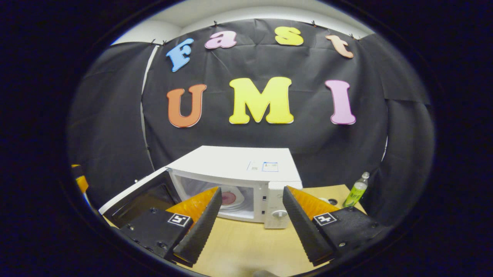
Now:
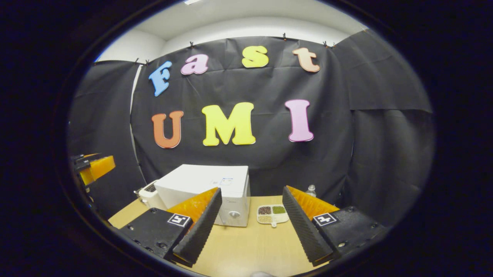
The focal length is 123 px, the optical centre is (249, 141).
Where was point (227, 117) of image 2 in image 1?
[260, 91]
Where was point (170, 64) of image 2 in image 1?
[191, 40]
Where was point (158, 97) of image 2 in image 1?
[176, 72]
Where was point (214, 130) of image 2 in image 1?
[244, 105]
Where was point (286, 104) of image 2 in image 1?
[327, 83]
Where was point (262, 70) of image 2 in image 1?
[297, 48]
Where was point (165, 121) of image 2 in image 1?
[183, 96]
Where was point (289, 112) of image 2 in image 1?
[330, 91]
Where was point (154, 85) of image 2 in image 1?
[172, 61]
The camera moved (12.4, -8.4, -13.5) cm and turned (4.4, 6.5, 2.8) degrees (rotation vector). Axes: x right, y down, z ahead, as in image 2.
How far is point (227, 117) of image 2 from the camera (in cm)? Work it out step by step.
Same point in image 1: (260, 91)
Lens distortion: too large to triangulate
Estimated depth ≈ 78.9 cm
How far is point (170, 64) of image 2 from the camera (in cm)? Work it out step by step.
Same point in image 1: (191, 40)
Lens distortion: too large to triangulate
Estimated depth ≈ 70.6 cm
